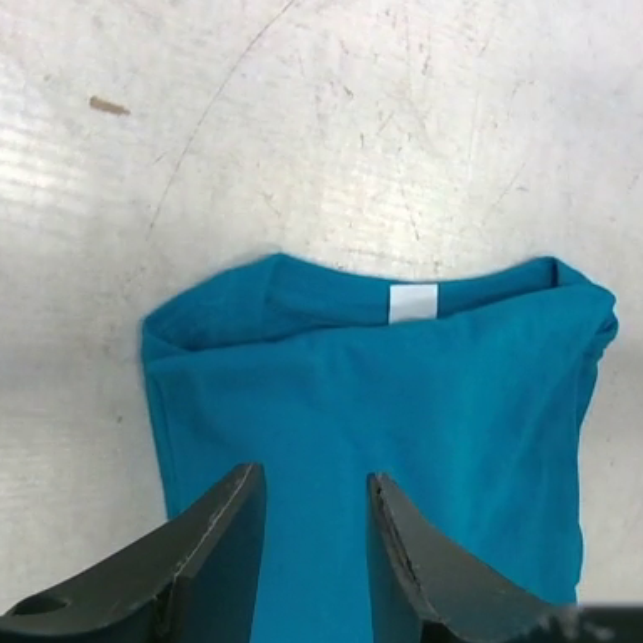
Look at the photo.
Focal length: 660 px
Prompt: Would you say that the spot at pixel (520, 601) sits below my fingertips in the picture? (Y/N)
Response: Y.

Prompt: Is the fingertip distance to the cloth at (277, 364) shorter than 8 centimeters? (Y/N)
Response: N.

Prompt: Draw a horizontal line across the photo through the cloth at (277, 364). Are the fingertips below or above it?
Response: Below.

